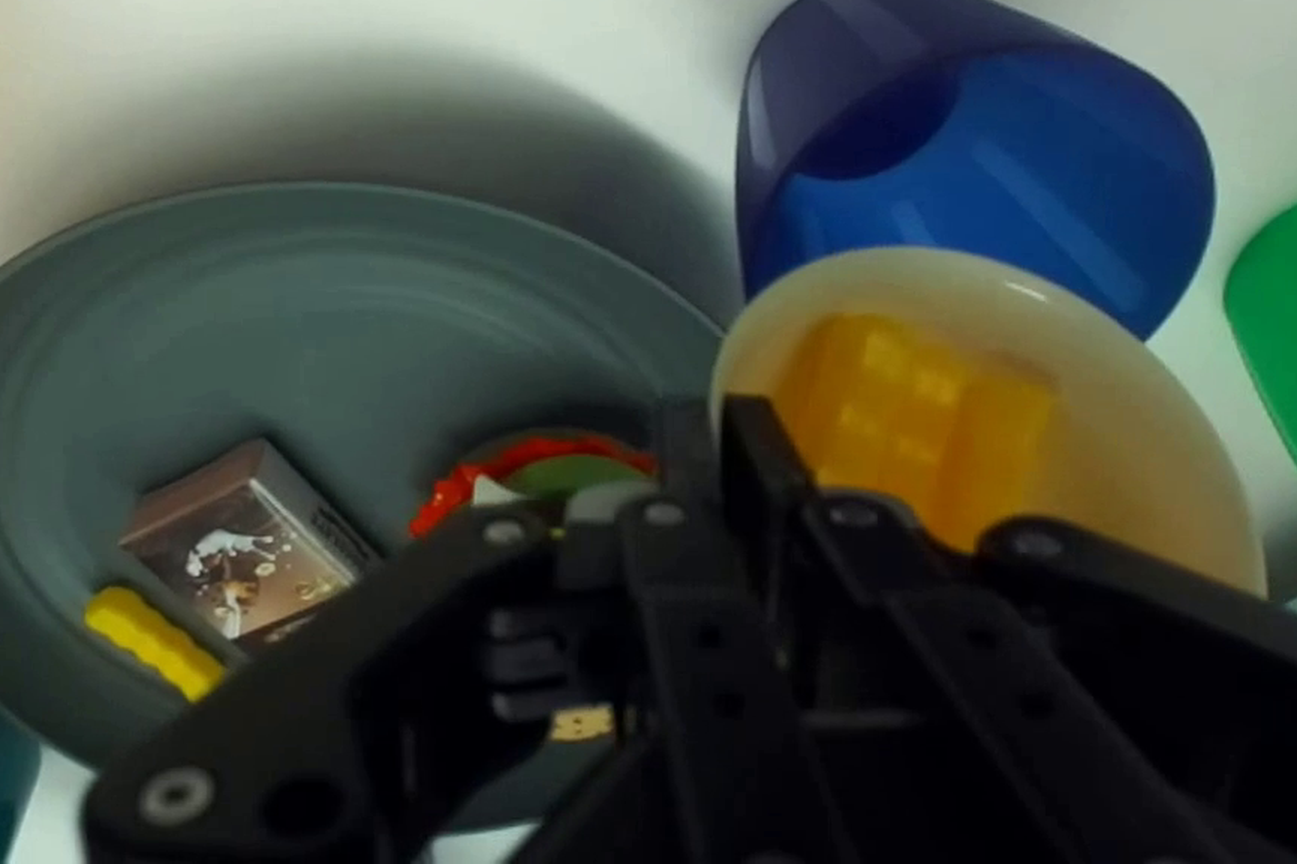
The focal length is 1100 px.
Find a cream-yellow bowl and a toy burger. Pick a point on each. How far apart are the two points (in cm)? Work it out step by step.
Cream-yellow bowl: pixel (1161, 466), depth ~ 17.2 cm
Toy burger: pixel (532, 466), depth ~ 28.5 cm
Offset across the image ~ 9.6 cm
Depth offset = 28.5 - 17.2 = 11.3 cm
Total distance = sqrt(offset across the image**2 + depth offset**2) = sqrt(9.6**2 + 11.3**2) = 14.8 cm
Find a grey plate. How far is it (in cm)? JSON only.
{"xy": [255, 295], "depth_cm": 28.1}
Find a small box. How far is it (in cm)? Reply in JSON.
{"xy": [253, 541], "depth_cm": 29.8}
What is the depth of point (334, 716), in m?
0.093
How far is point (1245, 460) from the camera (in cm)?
32.0
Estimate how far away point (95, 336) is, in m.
0.283
